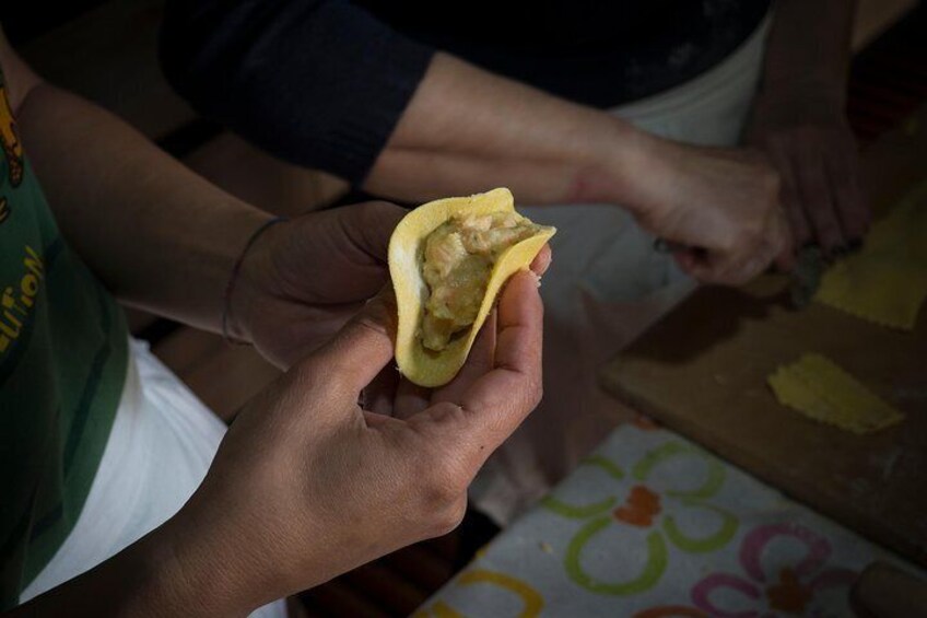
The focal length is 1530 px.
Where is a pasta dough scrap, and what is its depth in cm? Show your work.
Location: (831, 396)
Edges: (775, 372), (898, 422)
Apparent size = sqrt((898 - 775)^2 + (422 - 372)^2) = 133 px
Physical size: about 7.0 cm
Depth = focal length * physical size / apparent size = 1530 * 7.0 / 133 = 80.5 cm
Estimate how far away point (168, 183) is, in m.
0.719
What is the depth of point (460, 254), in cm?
61.8
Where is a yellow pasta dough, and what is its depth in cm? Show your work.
Location: (420, 289)
Edges: (402, 374), (499, 188)
Apparent size = sqrt((499 - 402)^2 + (374 - 188)^2) = 210 px
Physical size: about 8.3 cm
Depth = focal length * physical size / apparent size = 1530 * 8.3 / 210 = 60.5 cm
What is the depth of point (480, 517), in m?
1.111
